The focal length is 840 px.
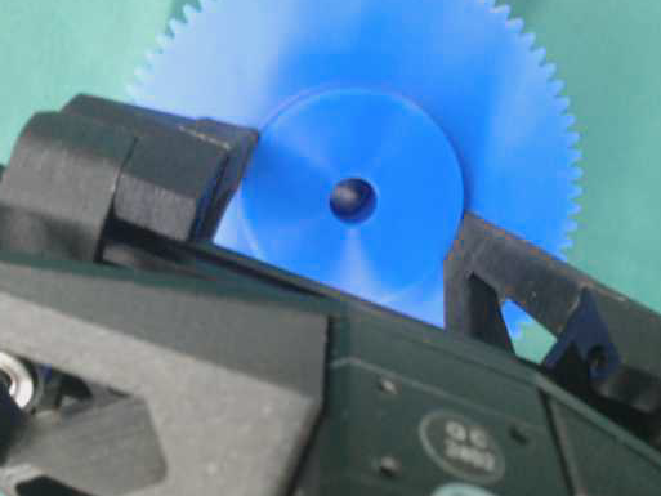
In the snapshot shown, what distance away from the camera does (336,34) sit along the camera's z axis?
0.172 meters

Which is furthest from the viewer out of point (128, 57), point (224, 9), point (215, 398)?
point (128, 57)

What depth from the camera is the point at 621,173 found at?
29.9 cm

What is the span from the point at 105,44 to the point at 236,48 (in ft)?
0.387

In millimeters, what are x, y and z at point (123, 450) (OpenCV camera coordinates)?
(-23, 23, 95)

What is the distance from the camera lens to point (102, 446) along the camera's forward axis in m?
0.095

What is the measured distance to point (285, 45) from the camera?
0.171m

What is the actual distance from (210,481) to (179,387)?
11 mm

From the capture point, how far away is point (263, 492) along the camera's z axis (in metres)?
0.091

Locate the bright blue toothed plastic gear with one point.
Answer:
[366,190]

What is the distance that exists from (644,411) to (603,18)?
19.3 centimetres

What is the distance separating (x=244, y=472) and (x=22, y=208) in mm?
51

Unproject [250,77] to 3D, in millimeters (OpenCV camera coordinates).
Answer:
(-16, -35, 172)

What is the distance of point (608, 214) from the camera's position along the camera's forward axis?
0.993 ft

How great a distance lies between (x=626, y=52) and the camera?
289 millimetres

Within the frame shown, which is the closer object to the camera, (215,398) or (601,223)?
(215,398)

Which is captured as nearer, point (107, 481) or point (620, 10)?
point (107, 481)

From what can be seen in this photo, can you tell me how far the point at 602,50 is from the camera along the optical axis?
0.288 meters
